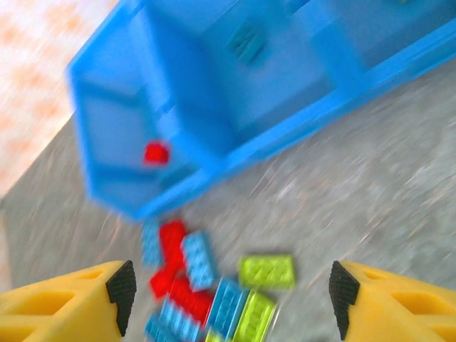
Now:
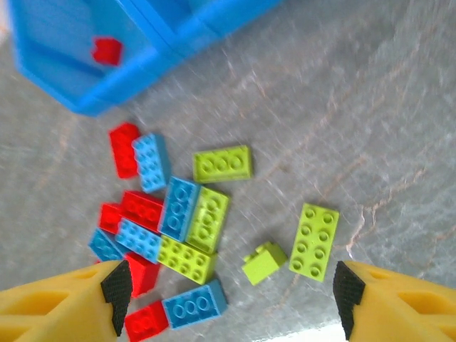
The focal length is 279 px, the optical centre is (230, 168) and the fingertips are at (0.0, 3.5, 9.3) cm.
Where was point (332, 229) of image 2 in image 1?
out of view
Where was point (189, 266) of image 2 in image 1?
out of view
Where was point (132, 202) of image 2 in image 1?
[182, 295]
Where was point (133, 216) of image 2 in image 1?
[183, 307]
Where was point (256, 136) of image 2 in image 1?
[298, 244]
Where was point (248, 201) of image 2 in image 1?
[293, 308]
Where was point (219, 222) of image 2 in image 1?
[265, 326]
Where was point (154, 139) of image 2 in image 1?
[201, 238]
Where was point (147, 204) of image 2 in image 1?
[197, 298]
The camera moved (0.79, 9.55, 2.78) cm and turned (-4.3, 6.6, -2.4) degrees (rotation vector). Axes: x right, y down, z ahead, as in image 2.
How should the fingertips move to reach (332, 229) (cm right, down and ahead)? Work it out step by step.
Same point in image 1: out of view, so can't triangulate
Depth ≈ 24.2 cm
Right of the camera = (x − centre x) × depth / focal length = (332 − 230) × 24.2 / 279 = 8.8 cm
Down from the camera = (y − centre y) × depth / focal length = (229 − 168) × 24.2 / 279 = 5.3 cm
Offset = (right, down, depth) − fingertips = (8.8, 5.3, 24.2) − (0.0, 3.5, 9.3) = (8.8, 1.8, 14.9) cm
Would the fingertips close on that exact spot? no
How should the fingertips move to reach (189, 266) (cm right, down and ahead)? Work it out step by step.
Same point in image 1: out of view, so can't triangulate
Depth ≈ 29.4 cm
Right of the camera = (x − centre x) × depth / focal length = (189 − 230) × 29.4 / 279 = -4.3 cm
Down from the camera = (y − centre y) × depth / focal length = (266 − 168) × 29.4 / 279 = 10.3 cm
Offset = (right, down, depth) − fingertips = (-4.3, 10.3, 29.4) − (0.0, 3.5, 9.3) = (-4.3, 6.8, 20.1) cm
Would the fingertips close on that exact spot? no
